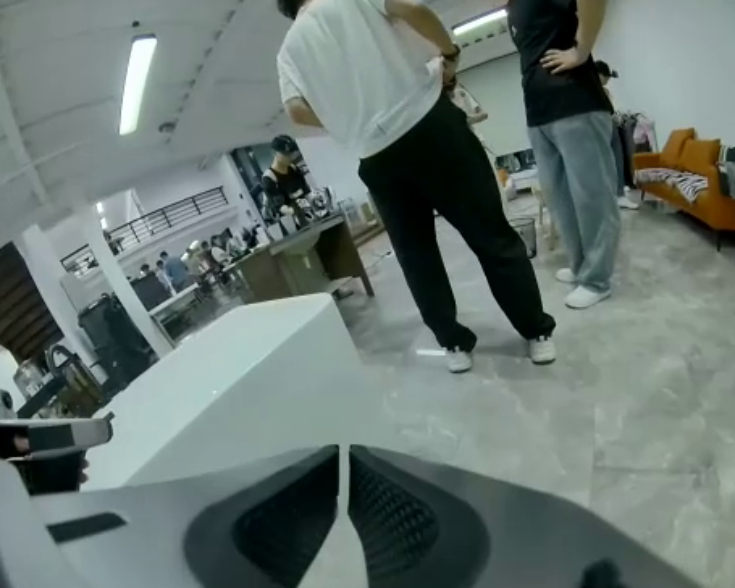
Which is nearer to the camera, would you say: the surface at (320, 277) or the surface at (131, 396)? The surface at (131, 396)
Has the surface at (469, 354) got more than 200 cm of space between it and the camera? No
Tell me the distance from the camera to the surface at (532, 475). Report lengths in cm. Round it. Roughly 50 cm
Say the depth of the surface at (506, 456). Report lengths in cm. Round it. Roughly 58 cm
